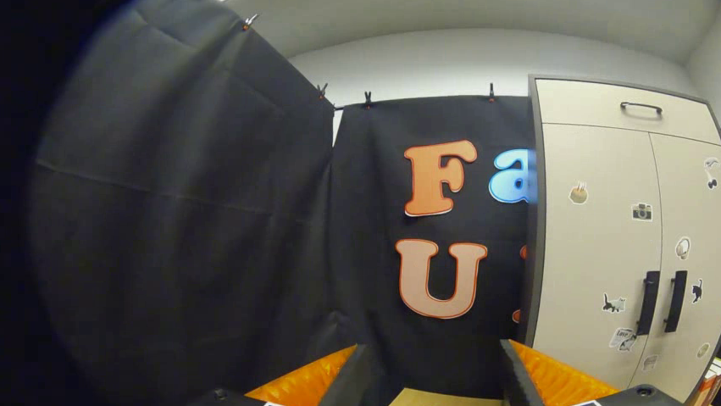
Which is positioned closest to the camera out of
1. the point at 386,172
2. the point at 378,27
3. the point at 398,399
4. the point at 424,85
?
the point at 398,399

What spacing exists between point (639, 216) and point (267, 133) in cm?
101.6

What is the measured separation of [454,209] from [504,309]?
46.5 centimetres

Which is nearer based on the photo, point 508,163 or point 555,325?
point 555,325

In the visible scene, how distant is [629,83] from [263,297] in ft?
3.921

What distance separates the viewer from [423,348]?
0.910 meters

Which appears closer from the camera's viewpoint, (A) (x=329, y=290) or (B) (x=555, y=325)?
(B) (x=555, y=325)

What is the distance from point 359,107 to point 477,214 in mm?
830

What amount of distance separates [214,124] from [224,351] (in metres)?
0.658

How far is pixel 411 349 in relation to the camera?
935 mm

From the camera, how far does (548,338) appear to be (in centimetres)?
35.4

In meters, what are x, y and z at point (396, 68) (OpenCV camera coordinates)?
(0.202, -1.167, 1.826)

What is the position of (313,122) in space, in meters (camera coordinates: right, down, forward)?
(-0.216, -0.384, 1.102)

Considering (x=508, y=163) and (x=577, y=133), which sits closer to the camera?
(x=577, y=133)

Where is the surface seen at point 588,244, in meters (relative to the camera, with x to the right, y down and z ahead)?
(0.405, 0.080, 0.355)

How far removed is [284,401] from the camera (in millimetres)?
82

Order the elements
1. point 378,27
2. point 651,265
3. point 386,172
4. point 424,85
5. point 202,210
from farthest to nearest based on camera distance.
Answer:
point 378,27 → point 424,85 → point 386,172 → point 202,210 → point 651,265

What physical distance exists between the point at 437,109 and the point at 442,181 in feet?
1.314

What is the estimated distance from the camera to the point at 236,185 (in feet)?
2.339

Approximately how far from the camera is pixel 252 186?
2.537 ft

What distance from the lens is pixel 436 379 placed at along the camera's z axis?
0.848 meters

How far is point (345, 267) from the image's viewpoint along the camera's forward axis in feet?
3.532

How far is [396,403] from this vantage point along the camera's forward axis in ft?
2.428
